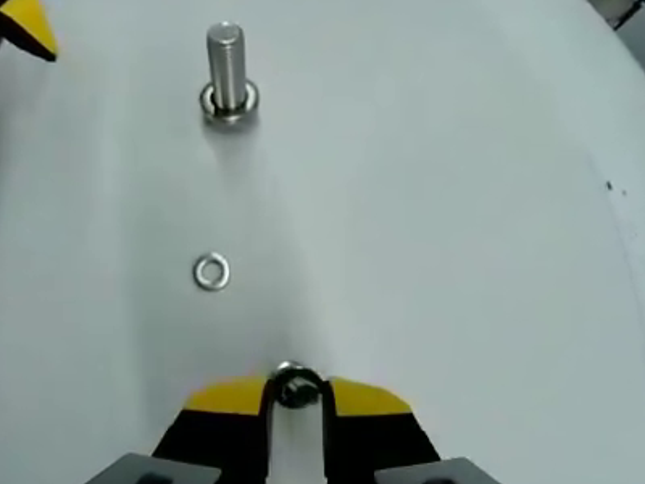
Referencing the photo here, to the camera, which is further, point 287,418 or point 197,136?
point 197,136

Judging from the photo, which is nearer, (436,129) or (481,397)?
(481,397)

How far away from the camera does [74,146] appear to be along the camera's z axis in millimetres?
175

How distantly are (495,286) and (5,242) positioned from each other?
31.0cm

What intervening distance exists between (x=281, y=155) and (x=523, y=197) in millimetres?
175

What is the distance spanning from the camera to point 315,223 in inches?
7.30

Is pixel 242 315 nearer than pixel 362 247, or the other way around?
pixel 242 315

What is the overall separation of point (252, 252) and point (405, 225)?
0.289 feet

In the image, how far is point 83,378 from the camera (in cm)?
13.6

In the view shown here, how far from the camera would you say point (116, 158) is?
177mm

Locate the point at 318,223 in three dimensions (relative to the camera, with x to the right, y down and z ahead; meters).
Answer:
(-0.002, -0.010, 0.186)

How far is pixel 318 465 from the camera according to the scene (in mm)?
146

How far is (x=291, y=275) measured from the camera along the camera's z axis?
174 millimetres

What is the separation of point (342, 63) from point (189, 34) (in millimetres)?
123

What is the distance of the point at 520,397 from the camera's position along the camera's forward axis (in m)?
0.174

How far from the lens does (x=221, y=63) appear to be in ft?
0.490

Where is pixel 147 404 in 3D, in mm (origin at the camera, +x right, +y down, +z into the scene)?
(-84, 82, 140)
